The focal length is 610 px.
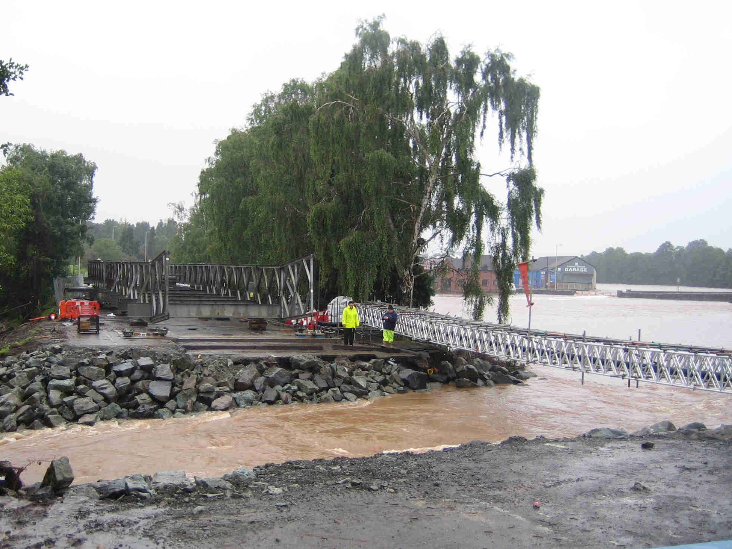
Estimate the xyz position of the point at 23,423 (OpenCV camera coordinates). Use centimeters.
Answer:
(-822, 358, 1479)

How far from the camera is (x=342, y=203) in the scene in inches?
1058

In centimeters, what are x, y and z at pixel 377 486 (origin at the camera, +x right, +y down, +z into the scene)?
(16, 297, 862)

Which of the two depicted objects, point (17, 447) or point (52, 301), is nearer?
point (17, 447)

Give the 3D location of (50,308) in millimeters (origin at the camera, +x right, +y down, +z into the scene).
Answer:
(-22714, 2473, 44334)

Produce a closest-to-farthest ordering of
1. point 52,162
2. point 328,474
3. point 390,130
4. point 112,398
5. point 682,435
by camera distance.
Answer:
1. point 328,474
2. point 682,435
3. point 112,398
4. point 390,130
5. point 52,162

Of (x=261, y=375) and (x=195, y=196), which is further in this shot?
(x=195, y=196)

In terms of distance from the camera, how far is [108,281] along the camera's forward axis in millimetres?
41511

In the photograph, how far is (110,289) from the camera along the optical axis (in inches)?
1544

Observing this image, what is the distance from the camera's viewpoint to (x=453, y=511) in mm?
7535

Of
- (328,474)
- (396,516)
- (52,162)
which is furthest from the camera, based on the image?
(52,162)

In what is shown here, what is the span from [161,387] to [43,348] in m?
4.61

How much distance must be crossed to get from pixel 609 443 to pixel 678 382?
378 cm

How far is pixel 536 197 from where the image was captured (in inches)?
1042

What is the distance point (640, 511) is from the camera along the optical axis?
7.60m

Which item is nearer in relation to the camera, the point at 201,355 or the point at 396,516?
the point at 396,516

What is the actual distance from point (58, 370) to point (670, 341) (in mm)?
32815

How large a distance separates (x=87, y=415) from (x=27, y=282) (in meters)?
30.6

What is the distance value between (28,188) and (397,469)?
17.9m

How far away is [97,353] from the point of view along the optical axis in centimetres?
1834

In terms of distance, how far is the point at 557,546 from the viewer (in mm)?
6461

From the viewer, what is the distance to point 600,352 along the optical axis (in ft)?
52.4

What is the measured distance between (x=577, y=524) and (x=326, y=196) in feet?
70.6
